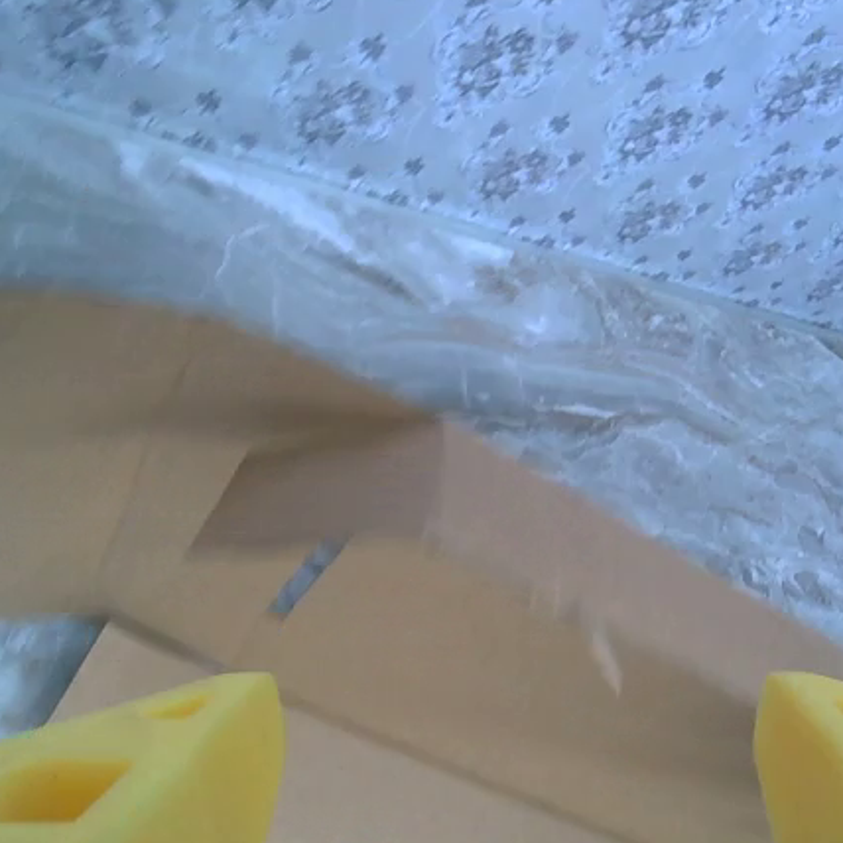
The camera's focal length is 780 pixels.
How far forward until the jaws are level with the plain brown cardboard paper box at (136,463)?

Approx. 0.095 m.

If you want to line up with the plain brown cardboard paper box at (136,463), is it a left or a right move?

Left.

